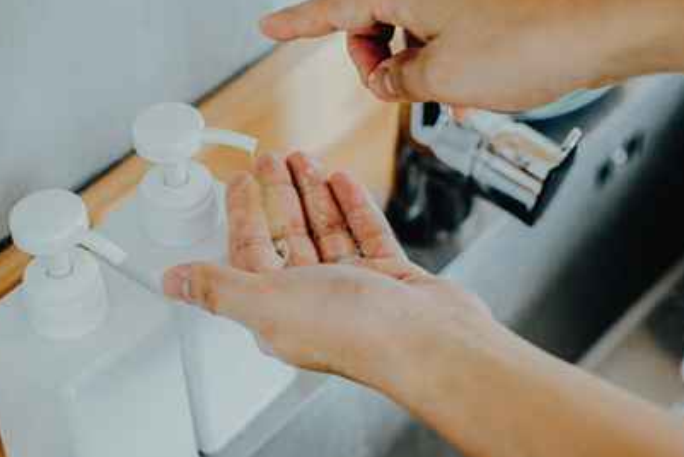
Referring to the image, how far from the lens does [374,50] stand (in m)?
0.66

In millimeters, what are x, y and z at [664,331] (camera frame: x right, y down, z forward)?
(263, 84, 1053)

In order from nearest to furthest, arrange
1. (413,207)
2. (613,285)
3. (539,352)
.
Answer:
1. (539,352)
2. (413,207)
3. (613,285)

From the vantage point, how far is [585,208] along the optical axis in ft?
3.04

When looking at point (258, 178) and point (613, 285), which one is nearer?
point (258, 178)

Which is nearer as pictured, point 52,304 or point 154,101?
point 52,304

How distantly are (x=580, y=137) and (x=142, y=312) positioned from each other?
32cm

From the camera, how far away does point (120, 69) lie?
681 millimetres

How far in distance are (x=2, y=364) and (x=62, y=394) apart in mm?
43

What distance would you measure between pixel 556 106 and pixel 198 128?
34 cm

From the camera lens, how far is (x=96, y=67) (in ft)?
2.19

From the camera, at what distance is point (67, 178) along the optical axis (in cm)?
69

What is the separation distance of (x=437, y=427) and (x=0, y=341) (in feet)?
0.68

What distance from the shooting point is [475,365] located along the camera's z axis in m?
0.56

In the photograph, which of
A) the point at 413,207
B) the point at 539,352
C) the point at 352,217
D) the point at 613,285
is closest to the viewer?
the point at 539,352

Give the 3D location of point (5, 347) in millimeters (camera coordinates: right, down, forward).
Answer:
(-157, 55, 603)

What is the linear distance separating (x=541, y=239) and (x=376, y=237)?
0.79 ft

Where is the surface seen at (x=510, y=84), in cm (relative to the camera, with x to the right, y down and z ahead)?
(8, -7, 60)

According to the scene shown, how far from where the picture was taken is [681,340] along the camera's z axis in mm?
1047

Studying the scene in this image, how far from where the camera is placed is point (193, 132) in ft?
1.97

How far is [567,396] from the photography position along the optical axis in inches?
21.2

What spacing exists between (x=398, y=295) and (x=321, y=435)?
7.6 inches

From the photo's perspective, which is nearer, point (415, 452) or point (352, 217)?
point (352, 217)
